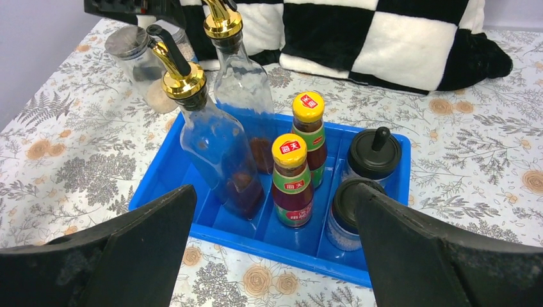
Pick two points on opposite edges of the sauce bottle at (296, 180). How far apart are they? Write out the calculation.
Actual size: about 4.1 cm
Edge pixels: (273, 180), (310, 180)
Size in the image = 310 - 273 = 37 px
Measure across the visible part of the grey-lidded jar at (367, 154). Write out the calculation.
Actual size: about 5.9 cm
Edge pixels: (349, 149), (398, 163)
Size in the image = sqrt((398 - 349)^2 + (163 - 149)^2) = 51 px
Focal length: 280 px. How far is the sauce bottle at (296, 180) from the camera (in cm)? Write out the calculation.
Depth = focal length * actual size / size in the image = 280 * 4.1 / 37 = 31.0 cm
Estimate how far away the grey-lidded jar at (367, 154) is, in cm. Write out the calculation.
Depth = focal length * actual size / size in the image = 280 * 5.9 / 51 = 32.4 cm
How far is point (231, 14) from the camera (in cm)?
24.2
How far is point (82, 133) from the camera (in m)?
0.552
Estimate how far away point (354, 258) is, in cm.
38.1
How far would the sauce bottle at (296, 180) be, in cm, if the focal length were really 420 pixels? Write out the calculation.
Depth = focal length * actual size / size in the image = 420 * 4.1 / 37 = 46.5 cm
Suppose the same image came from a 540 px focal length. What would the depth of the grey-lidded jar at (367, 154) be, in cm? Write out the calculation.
Depth = focal length * actual size / size in the image = 540 * 5.9 / 51 = 62.5 cm
